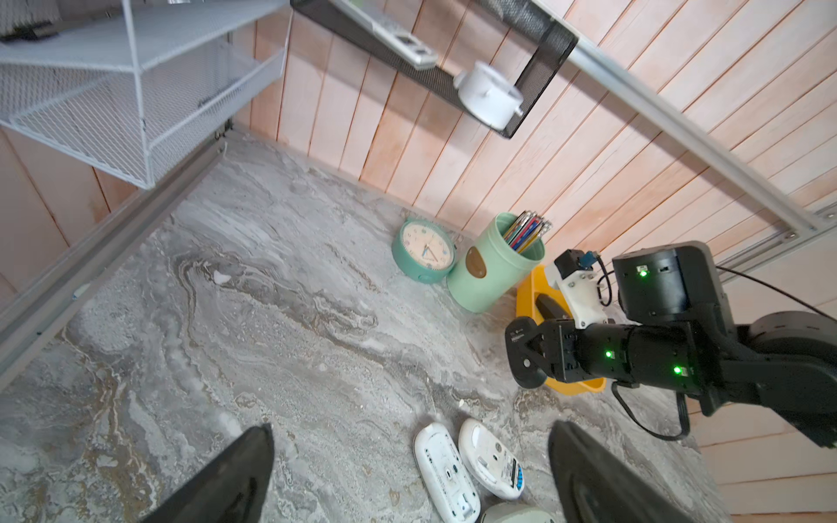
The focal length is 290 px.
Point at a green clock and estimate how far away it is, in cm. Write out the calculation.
Position in the image: (423, 246)
Endpoints: (396, 234), (451, 269)
Size in pixels = √((451 - 396)² + (269 - 234)²) = 65 px
Real size ≈ 11.6 cm
Depth = focal length × real size / size in pixels = 290 × 11.6 / 65 = 51.8 cm
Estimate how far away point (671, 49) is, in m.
0.458
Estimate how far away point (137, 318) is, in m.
0.331
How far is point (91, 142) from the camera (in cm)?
28.1
